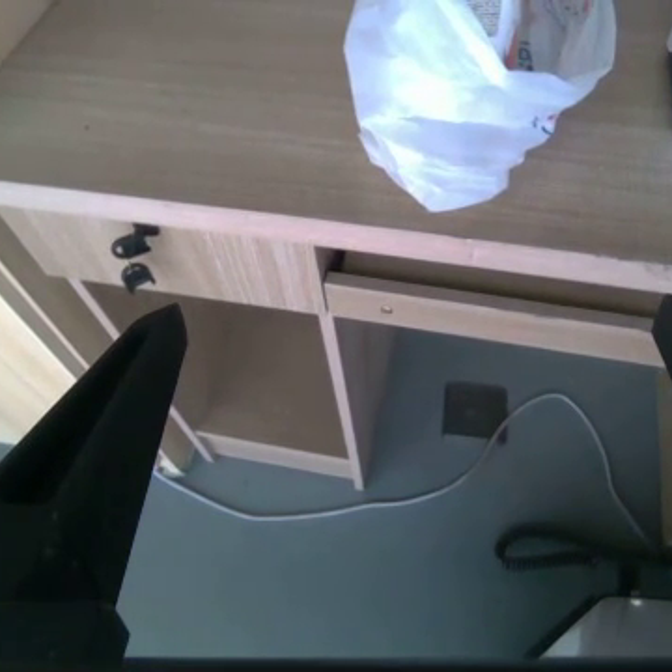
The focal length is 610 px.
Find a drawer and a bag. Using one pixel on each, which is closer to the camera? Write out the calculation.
Drawer: at (238, 269), depth ~ 53.5 cm
Bag: at (462, 103), depth ~ 35.7 cm
Compare the depths: 35.7 < 53.5
Closer: bag
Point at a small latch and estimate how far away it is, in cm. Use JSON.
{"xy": [129, 245], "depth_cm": 49.7}
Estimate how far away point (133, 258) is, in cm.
55.3
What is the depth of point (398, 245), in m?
0.439
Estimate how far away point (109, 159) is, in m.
0.480
